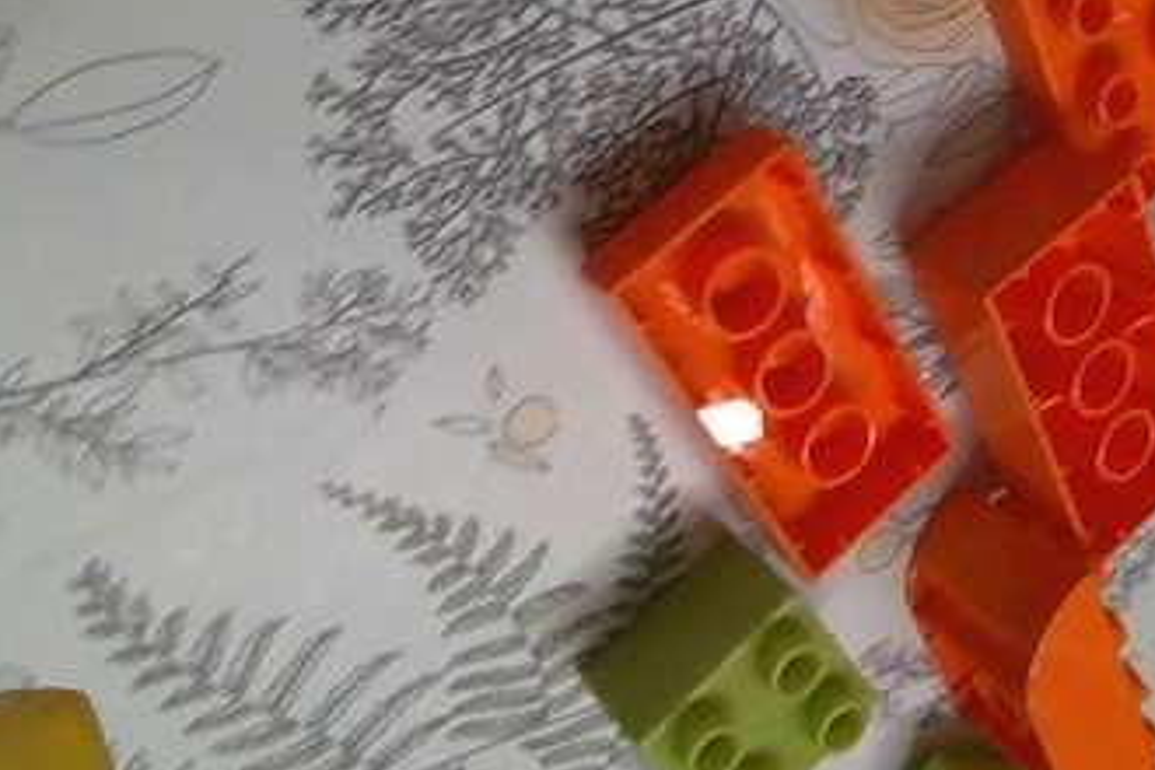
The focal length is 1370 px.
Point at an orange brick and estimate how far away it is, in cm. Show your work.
Position in the image: (736, 278)
Endpoints: (693, 413), (871, 289)
Size in pixels = √((871 − 693)² + (413 − 289)²) = 217 px
True size ≈ 3.0 cm
Distance from the camera = focal length × true size / size in pixels = 1370 × 3.0 / 217 = 18.9 cm
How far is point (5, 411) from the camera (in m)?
0.148
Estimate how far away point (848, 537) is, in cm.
20.5
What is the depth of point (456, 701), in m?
0.193
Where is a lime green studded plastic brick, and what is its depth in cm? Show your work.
Position in the image: (729, 680)
Endpoints: (654, 767), (814, 620)
Size in pixels = √((814 − 654)² + (767 − 620)²) = 217 px
True size ≈ 3.0 cm
Distance from the camera = focal length × true size / size in pixels = 1370 × 3.0 / 217 = 18.9 cm
